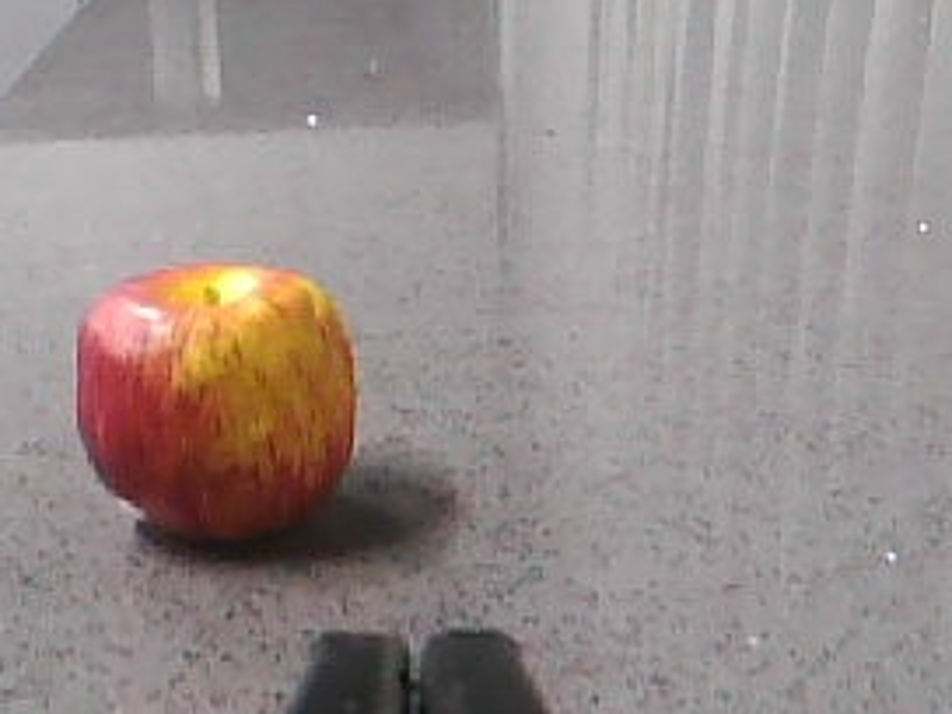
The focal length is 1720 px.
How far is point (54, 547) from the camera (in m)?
0.446
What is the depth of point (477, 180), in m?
0.787
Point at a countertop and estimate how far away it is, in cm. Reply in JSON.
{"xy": [876, 596], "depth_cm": 40.6}
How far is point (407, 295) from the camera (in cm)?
63.3
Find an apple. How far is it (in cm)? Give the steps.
Position in the image: (218, 400)
Opposite edges: (78, 402), (358, 402)
Size in the image = 358 - 78 = 280 px
Actual size ≈ 7.0 cm
Distance = focal length * actual size / size in the image = 1720 * 7.0 / 280 = 43.0 cm
